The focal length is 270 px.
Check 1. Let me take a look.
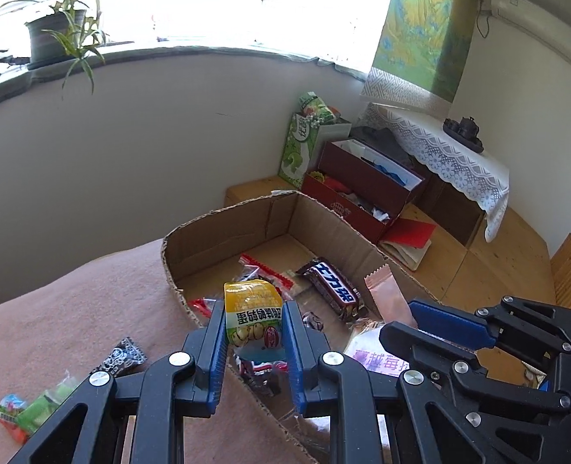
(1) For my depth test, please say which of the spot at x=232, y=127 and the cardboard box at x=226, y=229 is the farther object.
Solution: the spot at x=232, y=127
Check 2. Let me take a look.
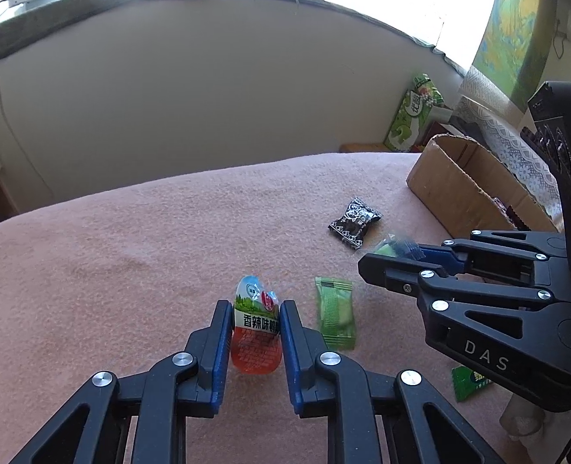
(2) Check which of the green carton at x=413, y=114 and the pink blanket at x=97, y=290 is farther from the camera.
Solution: the green carton
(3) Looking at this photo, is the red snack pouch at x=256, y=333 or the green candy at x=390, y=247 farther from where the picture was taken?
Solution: the green candy
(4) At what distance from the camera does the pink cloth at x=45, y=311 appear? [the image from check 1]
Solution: roughly 17.1 cm
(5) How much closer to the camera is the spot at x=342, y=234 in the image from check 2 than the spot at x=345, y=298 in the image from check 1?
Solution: 4.9 cm
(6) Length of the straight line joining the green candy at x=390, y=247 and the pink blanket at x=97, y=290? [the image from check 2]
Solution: roughly 18.1 cm
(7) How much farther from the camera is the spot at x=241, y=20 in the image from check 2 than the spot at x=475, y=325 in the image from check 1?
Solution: 30.2 cm
